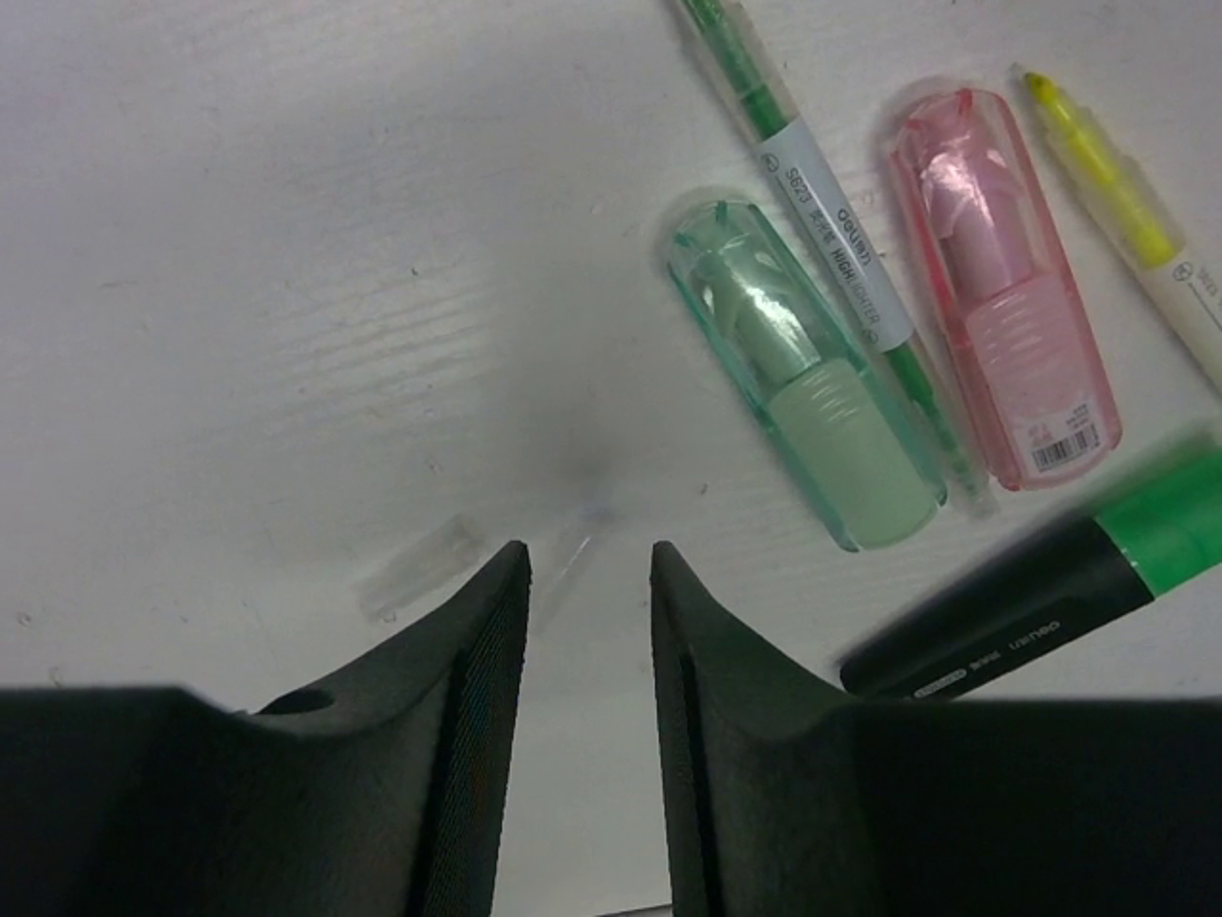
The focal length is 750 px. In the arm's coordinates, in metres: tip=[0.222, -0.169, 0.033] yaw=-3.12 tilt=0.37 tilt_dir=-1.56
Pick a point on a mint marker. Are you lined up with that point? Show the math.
Mint marker: pixel (802, 373)
Going straight down, the gripper lands at: (585, 509)
Gap right in the picture ~ 0.044 m
Gap up in the picture ~ 0.039 m
Picture right, in the arm's axes = (cos(yaw), sin(yaw)) = (cos(-3.12), sin(-3.12)) = (-1.000, -0.022)
Picture up, in the arm's axes = (-sin(yaw), cos(yaw)) = (0.022, -1.000)
Move = gap right * picture right + gap up * picture up = 0.044 * (-1.000, -0.022) + 0.039 * (0.022, -1.000) = (-0.043, -0.040) m
Target = tip + move = (0.222, -0.169) + (-0.043, -0.040) = (0.179, -0.209) m
Length of the move = sqrt((-0.043)**2 + (-0.040)**2) = 0.059 m
Lined up (within 0.02 m)? 0.059 >= 0.02, so no
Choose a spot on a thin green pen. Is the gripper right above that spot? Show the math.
Thin green pen: pixel (812, 191)
Going straight down, the gripper lands at: (585, 509)
Gap right in the picture ~ 0.042 m
Gap up in the picture ~ 0.072 m
Picture right, in the arm's axes = (cos(yaw), sin(yaw)) = (cos(-3.12), sin(-3.12)) = (-1.000, -0.022)
Picture up, in the arm's axes = (-sin(yaw), cos(yaw)) = (0.022, -1.000)
Move = gap right * picture right + gap up * picture up = 0.042 * (-1.000, -0.022) + 0.072 * (0.022, -1.000) = (-0.040, -0.073) m
Target = tip + move = (0.222, -0.169) + (-0.040, -0.073) = (0.182, -0.242) m
Length of the move = sqrt((-0.040)**2 + (-0.073)**2) = 0.083 m
Lined up (within 0.02 m)? 0.083 >= 0.02, so no
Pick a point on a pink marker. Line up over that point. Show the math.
Pink marker: pixel (997, 287)
Going straight down, the gripper lands at: (585, 509)
Gap right in the picture ~ 0.078 m
Gap up in the picture ~ 0.056 m
Picture right, in the arm's axes = (cos(yaw), sin(yaw)) = (cos(-3.12), sin(-3.12)) = (-1.000, -0.022)
Picture up, in the arm's axes = (-sin(yaw), cos(yaw)) = (0.022, -1.000)
Move = gap right * picture right + gap up * picture up = 0.078 * (-1.000, -0.022) + 0.056 * (0.022, -1.000) = (-0.077, -0.058) m
Target = tip + move = (0.222, -0.169) + (-0.077, -0.058) = (0.145, -0.227) m
Length of the move = sqrt((-0.077)**2 + (-0.058)**2) = 0.096 m
Already lined up (within 0.02 m)? 0.096 >= 0.02, so no
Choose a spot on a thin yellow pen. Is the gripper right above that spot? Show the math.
Thin yellow pen: pixel (1127, 191)
Going straight down, the gripper lands at: (585, 509)
Gap right in the picture ~ 0.102 m
Gap up in the picture ~ 0.073 m
Picture right, in the arm's axes = (cos(yaw), sin(yaw)) = (cos(-3.12), sin(-3.12)) = (-1.000, -0.022)
Picture up, in the arm's axes = (-sin(yaw), cos(yaw)) = (0.022, -1.000)
Move = gap right * picture right + gap up * picture up = 0.102 * (-1.000, -0.022) + 0.073 * (0.022, -1.000) = (-0.100, -0.075) m
Target = tip + move = (0.222, -0.169) + (-0.100, -0.075) = (0.122, -0.244) m
Length of the move = sqrt((-0.100)**2 + (-0.075)**2) = 0.125 m
Lined up (within 0.02 m)? 0.125 >= 0.02, so no
